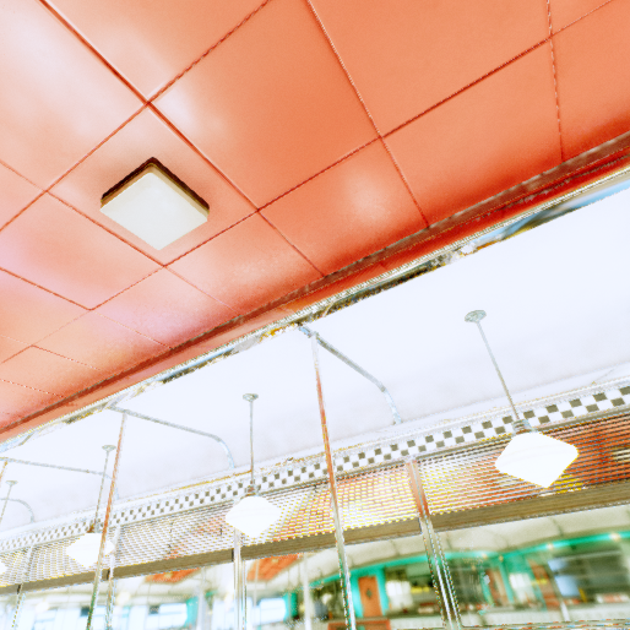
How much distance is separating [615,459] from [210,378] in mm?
3035

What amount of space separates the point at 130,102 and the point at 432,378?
305 cm

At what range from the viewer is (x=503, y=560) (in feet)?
9.89

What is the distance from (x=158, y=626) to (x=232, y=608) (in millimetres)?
1029

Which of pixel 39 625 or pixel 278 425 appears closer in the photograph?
pixel 278 425

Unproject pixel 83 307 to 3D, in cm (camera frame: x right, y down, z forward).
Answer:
(-145, -5, 239)

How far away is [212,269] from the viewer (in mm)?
2229

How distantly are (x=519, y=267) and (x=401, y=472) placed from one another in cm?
216

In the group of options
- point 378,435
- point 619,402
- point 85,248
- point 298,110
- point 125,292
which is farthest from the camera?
point 378,435

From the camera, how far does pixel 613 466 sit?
9.40ft

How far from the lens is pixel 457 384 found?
350cm

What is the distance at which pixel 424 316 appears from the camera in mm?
2738

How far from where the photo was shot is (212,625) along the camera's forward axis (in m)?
3.95

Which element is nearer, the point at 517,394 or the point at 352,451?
the point at 517,394

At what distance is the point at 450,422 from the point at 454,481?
47 centimetres

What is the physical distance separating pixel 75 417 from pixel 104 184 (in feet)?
7.98

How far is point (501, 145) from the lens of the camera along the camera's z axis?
1.77 m

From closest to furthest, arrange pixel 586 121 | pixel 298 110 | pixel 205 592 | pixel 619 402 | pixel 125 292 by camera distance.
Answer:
pixel 298 110
pixel 586 121
pixel 125 292
pixel 619 402
pixel 205 592

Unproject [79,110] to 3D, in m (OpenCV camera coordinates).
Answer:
(-0.88, -0.76, 1.40)

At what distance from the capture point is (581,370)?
3130mm

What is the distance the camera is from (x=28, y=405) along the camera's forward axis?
11.4 ft

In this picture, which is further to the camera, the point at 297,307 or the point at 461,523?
the point at 461,523

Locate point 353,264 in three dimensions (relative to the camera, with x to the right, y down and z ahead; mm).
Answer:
(226, -307, 2337)
